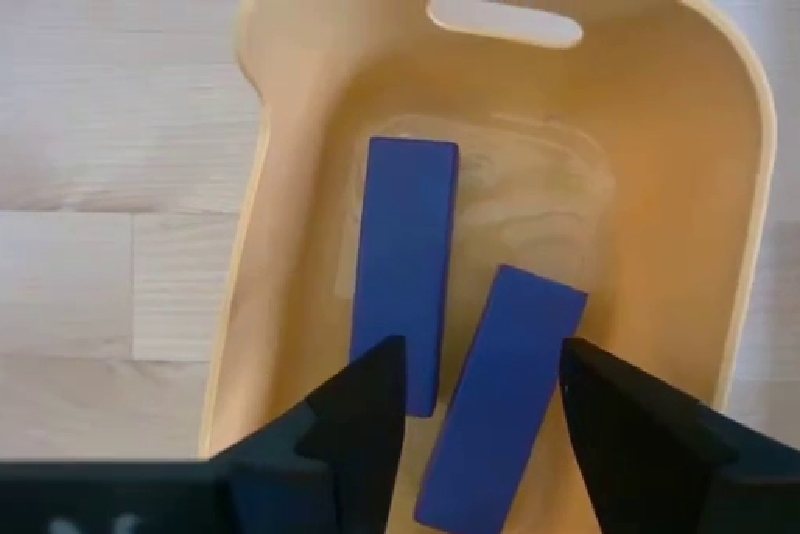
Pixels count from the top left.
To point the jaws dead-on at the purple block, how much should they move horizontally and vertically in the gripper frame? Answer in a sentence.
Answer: The planar move that aligns the end effector with the purple block is 0.006 meters to the right and 0.022 meters down.
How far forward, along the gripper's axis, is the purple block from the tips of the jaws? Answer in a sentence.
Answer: Measured along the approach axis, the fingertips are short of the purple block by 0.019 meters.
